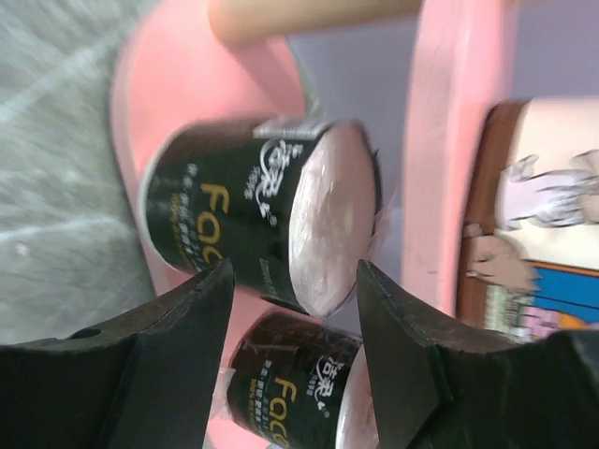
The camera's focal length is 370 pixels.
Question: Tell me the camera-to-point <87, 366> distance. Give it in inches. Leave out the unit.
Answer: 2.1

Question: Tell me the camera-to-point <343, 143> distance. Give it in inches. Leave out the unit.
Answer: 6.7

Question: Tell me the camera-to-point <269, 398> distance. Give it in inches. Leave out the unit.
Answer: 10.5

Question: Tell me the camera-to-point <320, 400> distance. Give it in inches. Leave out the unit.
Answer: 9.9

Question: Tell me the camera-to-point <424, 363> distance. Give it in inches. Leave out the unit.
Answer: 2.5

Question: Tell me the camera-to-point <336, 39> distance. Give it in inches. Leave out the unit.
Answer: 14.3

